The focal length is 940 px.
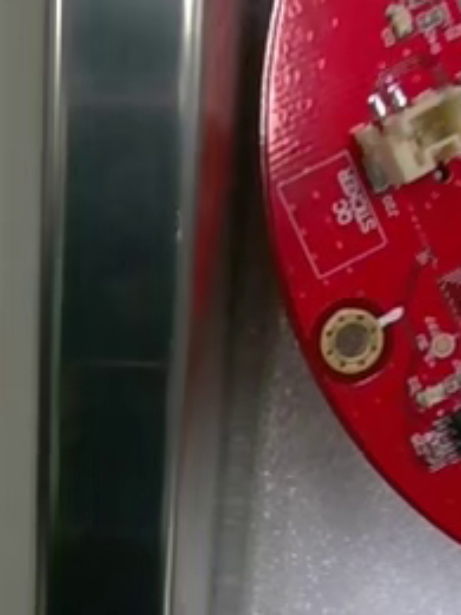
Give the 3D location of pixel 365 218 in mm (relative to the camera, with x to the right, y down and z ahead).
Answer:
(12, -8, 88)

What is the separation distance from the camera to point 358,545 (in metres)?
0.105

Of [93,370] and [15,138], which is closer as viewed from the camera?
[93,370]

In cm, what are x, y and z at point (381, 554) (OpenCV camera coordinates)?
(1.7, 2.8, 10.5)

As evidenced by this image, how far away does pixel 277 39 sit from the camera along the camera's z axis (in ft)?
0.283

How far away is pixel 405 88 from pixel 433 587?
5.5 centimetres

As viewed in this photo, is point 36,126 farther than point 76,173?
Yes

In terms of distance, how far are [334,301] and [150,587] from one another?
0.031 meters

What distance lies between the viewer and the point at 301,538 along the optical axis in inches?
4.09

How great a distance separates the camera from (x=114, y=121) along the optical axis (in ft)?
0.235

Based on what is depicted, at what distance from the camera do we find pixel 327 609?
4.15 inches

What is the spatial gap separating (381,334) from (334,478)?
22mm

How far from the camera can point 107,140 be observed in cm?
7.2

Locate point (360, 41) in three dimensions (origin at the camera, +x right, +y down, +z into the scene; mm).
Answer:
(11, -23, 87)

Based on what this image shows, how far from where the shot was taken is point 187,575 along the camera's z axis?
81mm

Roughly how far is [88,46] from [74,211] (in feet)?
0.039

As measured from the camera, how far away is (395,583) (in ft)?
0.347

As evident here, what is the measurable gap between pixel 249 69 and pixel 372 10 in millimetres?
12

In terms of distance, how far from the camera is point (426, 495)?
0.091m

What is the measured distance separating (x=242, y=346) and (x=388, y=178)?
0.024 m
